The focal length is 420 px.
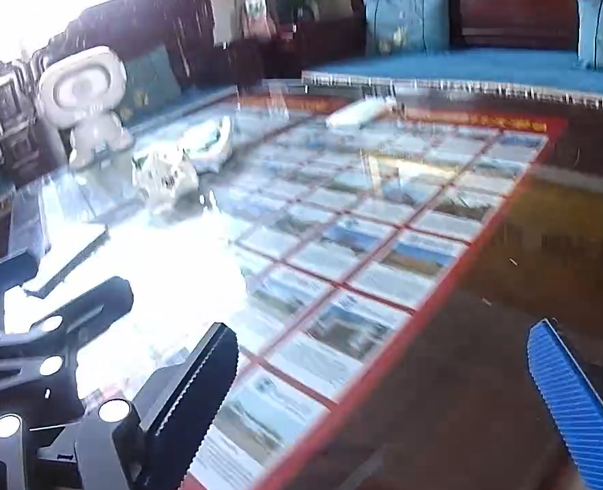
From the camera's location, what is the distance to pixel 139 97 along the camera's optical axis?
1987 mm

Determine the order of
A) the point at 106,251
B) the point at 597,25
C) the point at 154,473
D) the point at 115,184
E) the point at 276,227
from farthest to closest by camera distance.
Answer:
1. the point at 597,25
2. the point at 115,184
3. the point at 106,251
4. the point at 276,227
5. the point at 154,473

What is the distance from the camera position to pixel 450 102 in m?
0.772

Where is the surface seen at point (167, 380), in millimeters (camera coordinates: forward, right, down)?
(88, -31, 31)

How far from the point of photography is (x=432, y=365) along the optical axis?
272 millimetres

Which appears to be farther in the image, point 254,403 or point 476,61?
point 476,61

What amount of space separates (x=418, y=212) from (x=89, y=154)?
0.971m

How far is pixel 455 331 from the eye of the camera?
29.1cm

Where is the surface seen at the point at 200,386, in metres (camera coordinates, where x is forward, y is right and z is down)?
(0.091, -0.024, 0.032)

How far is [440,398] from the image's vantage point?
248mm

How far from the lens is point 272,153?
0.723 m

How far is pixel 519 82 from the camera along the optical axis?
1078mm

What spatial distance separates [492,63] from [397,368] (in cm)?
144.7

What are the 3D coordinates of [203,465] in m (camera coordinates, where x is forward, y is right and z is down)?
(0.247, -0.070, 0.146)

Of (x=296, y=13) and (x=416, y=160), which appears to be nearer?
(x=416, y=160)

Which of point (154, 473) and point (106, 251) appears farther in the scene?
point (106, 251)

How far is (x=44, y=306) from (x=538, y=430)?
0.543 metres

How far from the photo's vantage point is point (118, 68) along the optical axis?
39.38 inches

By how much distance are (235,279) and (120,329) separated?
0.133 metres

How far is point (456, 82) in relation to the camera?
3.929ft

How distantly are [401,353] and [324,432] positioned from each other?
0.082 m

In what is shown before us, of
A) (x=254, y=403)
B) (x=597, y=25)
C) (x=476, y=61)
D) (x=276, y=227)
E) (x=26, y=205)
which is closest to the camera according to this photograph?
(x=254, y=403)

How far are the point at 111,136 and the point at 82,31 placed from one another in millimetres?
1276
